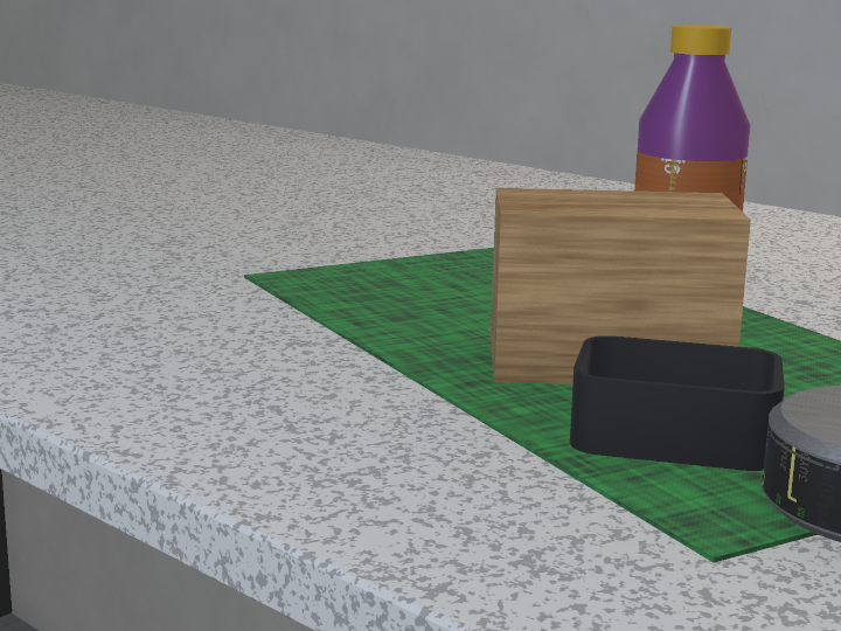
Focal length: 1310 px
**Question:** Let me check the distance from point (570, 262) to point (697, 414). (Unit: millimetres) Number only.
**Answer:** 112

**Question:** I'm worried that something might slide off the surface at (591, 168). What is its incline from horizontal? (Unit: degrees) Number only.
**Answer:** 90

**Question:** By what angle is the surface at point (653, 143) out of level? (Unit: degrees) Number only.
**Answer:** 90

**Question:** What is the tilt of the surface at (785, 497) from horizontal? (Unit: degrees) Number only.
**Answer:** 90

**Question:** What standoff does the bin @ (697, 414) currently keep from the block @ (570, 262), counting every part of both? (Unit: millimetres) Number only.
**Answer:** 28

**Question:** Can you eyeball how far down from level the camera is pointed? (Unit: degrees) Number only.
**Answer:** 16

